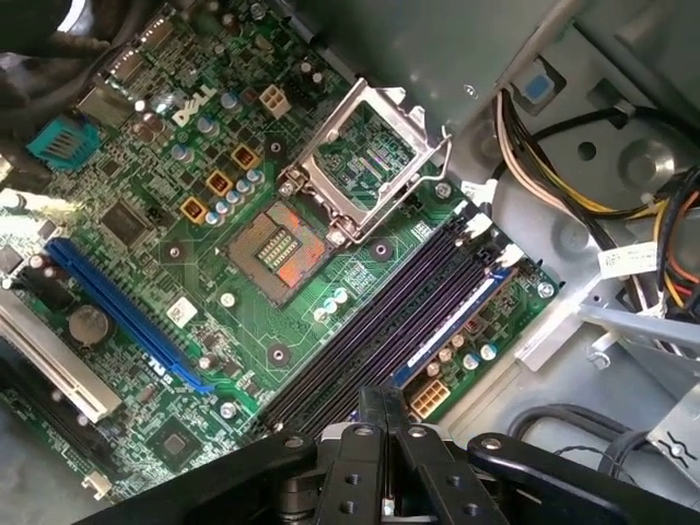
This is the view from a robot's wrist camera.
| depth to the CPU socket at (366, 159) | 221 mm |
| point (387, 333) depth value | 219 mm |
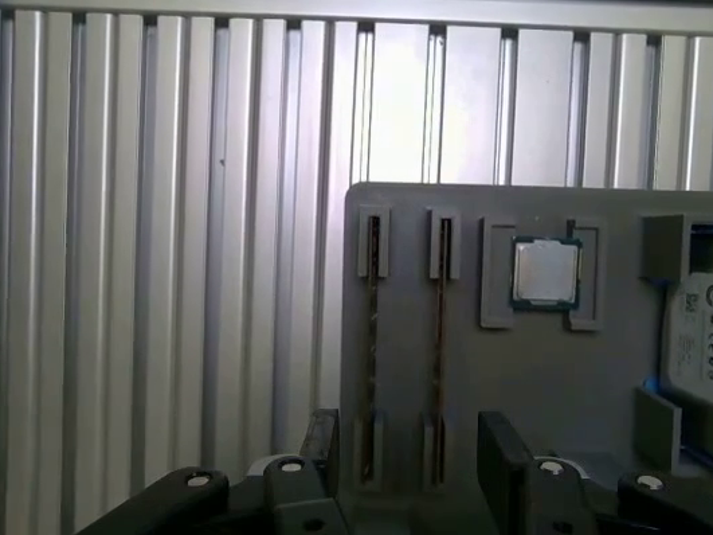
| depth to the ram at (373, 336) | 287 mm |
| the square chip at (545, 273) depth value | 270 mm |
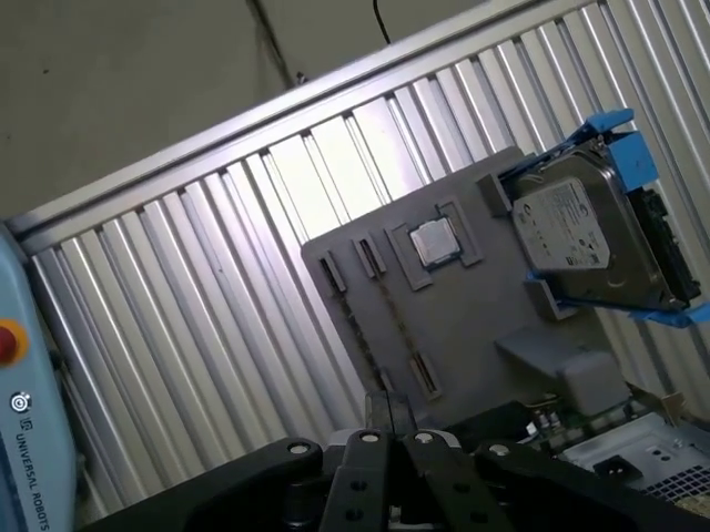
| depth to point (531, 269) | 366 mm |
| point (361, 491) depth value | 86 mm |
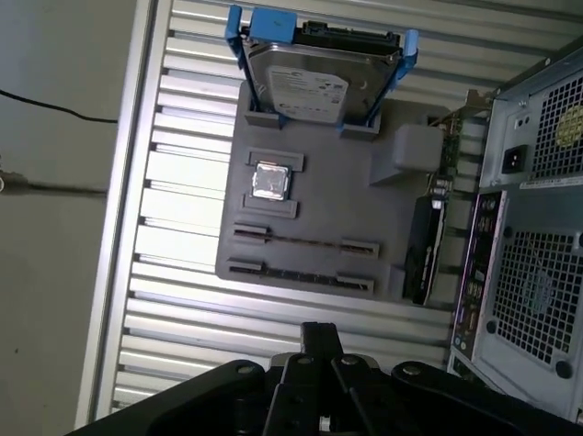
| depth to the grey holder at (315, 195) | 369 mm |
| point (196, 181) depth value | 379 mm |
